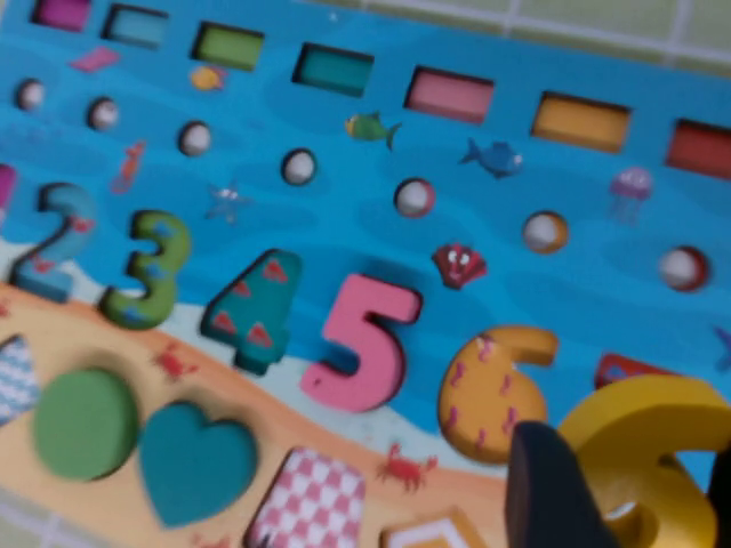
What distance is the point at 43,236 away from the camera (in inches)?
9.97

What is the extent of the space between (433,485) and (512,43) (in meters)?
0.139

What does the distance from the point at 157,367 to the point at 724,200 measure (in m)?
0.184

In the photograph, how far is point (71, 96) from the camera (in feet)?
0.847

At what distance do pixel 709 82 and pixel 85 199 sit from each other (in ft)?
0.684

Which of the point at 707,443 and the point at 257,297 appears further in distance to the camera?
the point at 257,297

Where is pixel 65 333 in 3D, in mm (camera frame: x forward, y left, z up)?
(245, 103, -18)

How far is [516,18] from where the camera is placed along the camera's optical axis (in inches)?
8.84

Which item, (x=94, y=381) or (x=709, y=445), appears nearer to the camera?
(x=709, y=445)

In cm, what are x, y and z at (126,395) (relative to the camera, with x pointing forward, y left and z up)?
(23.5, 7.8, -3.8)

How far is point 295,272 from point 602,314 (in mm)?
96

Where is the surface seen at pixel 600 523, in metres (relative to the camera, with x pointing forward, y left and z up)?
(0.082, -0.029, -0.029)

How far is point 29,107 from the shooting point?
0.869 ft

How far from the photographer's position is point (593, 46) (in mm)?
218

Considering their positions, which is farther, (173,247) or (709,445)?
(173,247)

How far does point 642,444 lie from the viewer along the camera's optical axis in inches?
4.59

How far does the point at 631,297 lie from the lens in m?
0.200

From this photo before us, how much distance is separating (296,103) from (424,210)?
0.058m

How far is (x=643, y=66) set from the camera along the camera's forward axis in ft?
0.682

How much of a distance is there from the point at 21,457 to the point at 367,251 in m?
0.142

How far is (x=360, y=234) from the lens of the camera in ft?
0.730
